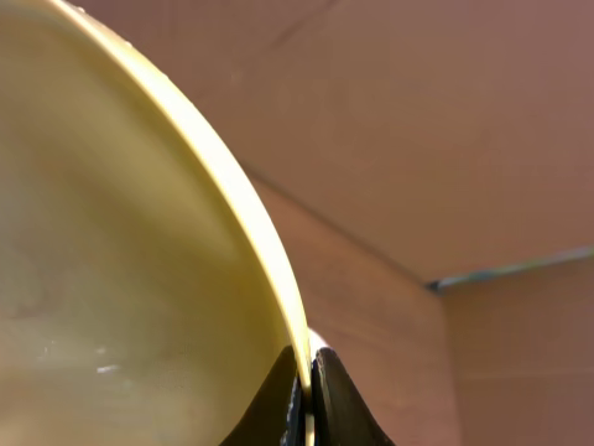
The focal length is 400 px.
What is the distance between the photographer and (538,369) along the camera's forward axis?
70.8 cm

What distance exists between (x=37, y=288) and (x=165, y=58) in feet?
1.11

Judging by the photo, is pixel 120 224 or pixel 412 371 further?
pixel 412 371

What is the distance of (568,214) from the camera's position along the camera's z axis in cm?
60.8

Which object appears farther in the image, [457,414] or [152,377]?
[457,414]

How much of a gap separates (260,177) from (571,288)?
0.60m

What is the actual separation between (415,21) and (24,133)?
340 millimetres

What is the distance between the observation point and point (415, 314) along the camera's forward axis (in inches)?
31.96

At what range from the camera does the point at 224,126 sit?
490 millimetres

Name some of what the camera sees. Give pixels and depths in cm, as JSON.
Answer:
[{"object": "yellow-green plate", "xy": [77, 248], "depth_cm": 11.7}, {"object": "cardboard wall", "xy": [509, 136], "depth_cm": 46.8}]

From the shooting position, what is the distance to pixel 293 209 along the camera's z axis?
1.997 feet

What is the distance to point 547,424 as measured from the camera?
67.0 centimetres

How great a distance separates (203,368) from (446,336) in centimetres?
84.4

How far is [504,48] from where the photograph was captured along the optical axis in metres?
0.37

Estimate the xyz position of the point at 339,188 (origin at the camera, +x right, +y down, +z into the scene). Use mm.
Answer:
(63, -50, 591)

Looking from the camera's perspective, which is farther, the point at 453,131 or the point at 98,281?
the point at 453,131

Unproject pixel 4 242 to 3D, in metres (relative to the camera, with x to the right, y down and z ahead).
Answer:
(-0.088, 0.006, 0.122)

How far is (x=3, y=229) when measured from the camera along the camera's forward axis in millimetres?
120
